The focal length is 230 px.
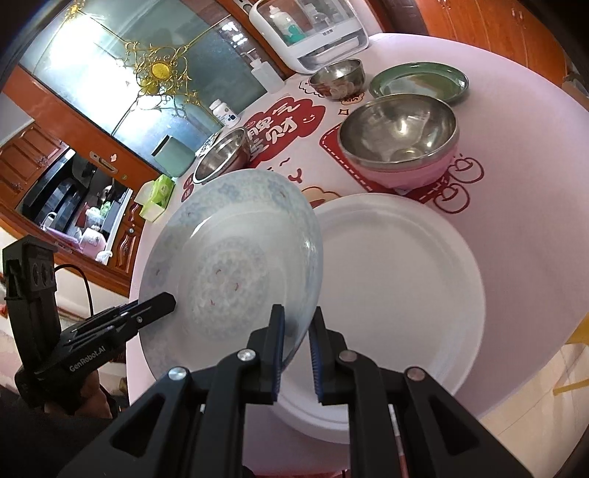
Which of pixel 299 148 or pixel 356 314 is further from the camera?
pixel 299 148

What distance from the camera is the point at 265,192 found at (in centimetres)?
15.8

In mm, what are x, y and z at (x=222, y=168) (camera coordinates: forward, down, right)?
(369, -152, -132)

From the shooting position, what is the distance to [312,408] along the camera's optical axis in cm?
15.5

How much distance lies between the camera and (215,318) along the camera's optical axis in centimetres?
15.4

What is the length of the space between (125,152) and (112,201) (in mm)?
1345

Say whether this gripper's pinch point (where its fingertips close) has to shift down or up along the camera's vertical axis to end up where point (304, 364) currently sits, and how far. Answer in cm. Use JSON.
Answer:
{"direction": "down", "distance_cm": 6.2}

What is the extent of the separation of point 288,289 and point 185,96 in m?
0.80

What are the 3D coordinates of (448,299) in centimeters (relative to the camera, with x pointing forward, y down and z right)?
(14.8, 3.7, 12.2)

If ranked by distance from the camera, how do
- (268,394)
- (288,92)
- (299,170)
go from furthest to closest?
(288,92)
(299,170)
(268,394)

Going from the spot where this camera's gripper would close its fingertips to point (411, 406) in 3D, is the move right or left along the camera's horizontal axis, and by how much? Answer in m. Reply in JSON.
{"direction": "right", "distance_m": 0.035}

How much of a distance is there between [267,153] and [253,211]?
0.28m

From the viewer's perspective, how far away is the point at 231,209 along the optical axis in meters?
0.18

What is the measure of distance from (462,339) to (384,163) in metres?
0.14

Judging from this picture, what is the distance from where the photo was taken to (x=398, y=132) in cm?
19.4

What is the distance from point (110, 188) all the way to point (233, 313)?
2.24 metres

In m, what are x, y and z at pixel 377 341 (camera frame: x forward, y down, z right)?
(0.165, 0.072, 0.067)

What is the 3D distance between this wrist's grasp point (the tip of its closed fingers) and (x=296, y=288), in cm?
1.6

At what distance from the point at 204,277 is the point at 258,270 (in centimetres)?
5.4

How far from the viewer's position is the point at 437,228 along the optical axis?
0.519 feet

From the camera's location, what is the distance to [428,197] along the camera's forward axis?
19.2 centimetres

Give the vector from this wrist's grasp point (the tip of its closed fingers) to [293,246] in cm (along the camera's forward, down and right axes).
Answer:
(1.4, -4.1, -0.3)

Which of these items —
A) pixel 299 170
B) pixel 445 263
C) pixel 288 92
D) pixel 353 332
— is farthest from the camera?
pixel 288 92

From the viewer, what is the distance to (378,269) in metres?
0.19

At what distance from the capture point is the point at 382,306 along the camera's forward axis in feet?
0.58

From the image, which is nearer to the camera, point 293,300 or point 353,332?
point 293,300
